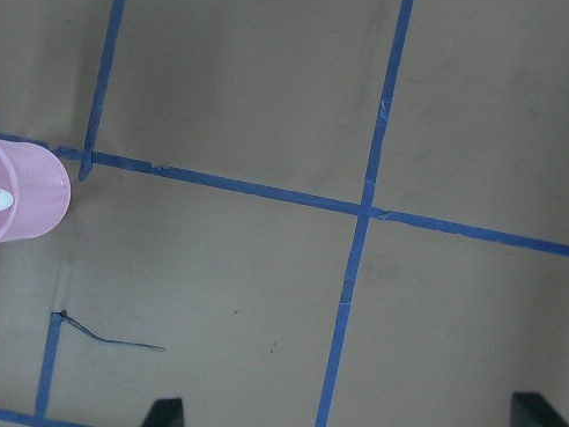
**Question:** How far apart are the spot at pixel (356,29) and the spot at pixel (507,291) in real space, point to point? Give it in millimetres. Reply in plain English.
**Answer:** My estimate is 268 mm.

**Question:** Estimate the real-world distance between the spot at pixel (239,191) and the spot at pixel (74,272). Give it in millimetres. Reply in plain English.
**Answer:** Looks like 161 mm.

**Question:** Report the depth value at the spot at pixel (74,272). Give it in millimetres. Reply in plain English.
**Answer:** It's 479 mm away.

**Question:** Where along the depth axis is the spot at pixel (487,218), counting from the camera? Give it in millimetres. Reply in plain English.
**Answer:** About 473 mm.

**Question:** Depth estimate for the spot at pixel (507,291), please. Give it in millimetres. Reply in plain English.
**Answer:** Roughly 475 mm from the viewpoint.

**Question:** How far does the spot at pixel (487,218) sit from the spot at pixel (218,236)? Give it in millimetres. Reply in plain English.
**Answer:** Looks like 240 mm.

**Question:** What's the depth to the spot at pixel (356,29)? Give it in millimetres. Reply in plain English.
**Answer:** I'd estimate 468 mm.

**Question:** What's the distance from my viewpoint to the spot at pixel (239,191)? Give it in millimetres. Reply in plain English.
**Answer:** 474 mm, roughly.

